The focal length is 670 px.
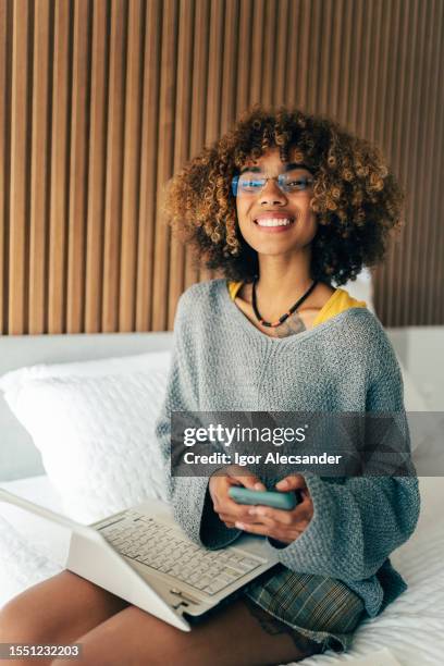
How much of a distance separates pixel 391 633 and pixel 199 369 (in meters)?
0.53

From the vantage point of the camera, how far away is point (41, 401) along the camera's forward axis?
4.81 feet

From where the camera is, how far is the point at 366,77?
2.36 meters

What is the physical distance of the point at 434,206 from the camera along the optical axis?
2.67 m

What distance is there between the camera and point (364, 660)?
898 millimetres

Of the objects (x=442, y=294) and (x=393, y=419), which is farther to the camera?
(x=442, y=294)

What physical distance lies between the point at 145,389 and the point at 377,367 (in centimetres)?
70

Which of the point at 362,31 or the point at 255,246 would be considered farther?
the point at 362,31

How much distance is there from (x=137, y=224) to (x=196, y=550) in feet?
3.46

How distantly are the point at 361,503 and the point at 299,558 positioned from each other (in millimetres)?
128

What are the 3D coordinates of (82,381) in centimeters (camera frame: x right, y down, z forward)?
(-32, 11, 154)

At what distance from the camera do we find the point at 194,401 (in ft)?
4.05

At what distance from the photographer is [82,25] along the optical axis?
5.41ft

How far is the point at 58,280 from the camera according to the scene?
170 centimetres

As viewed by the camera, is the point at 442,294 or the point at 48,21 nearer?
the point at 48,21

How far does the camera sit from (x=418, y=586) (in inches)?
46.1

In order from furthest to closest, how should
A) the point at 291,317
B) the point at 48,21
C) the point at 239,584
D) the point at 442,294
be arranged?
1. the point at 442,294
2. the point at 48,21
3. the point at 291,317
4. the point at 239,584

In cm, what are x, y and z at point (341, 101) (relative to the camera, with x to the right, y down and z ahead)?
(41, -80, 230)

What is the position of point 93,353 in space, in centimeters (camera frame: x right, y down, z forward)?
(-34, 5, 175)

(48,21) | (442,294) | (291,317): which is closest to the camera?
(291,317)

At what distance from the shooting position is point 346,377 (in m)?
1.06

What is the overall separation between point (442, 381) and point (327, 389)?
1.63 m

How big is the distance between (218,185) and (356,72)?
133 cm
